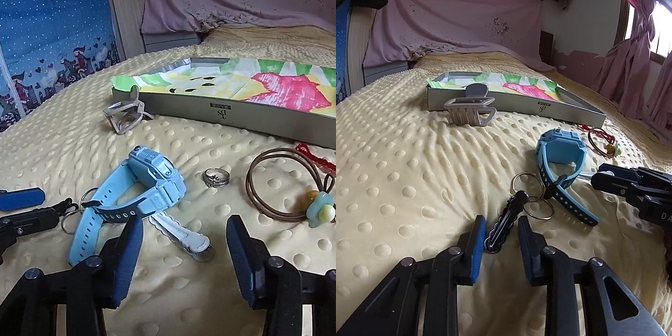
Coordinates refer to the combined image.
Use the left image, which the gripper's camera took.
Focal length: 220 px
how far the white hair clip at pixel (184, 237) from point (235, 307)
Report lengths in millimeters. 55
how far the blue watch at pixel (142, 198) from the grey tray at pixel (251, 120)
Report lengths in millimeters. 135
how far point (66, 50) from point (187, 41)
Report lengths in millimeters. 795
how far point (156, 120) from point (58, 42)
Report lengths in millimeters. 927
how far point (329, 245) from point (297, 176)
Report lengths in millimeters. 63
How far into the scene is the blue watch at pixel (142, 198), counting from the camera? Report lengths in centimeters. 14.2
